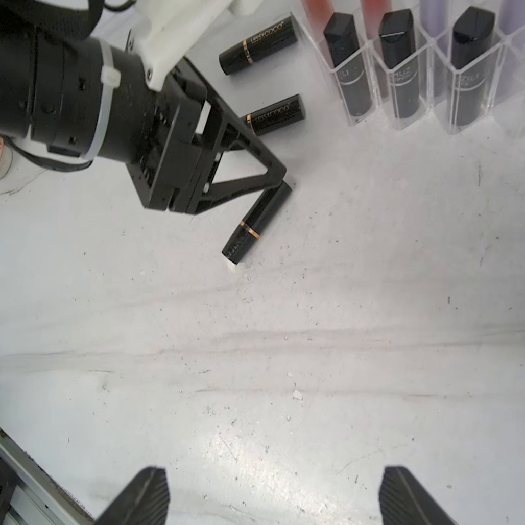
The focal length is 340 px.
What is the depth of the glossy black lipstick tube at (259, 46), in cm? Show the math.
Physical span ~ 7.9 cm
Opposite edges: (220, 67), (294, 28)
Apparent span = sqrt((294 - 220)**2 + (67 - 28)**2) = 84 px
Distance from the camera = focal length * physical span / apparent span = 340 * 7.9 / 84 = 32.0 cm
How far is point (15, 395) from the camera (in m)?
0.418
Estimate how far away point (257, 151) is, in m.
0.231
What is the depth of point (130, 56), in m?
0.172
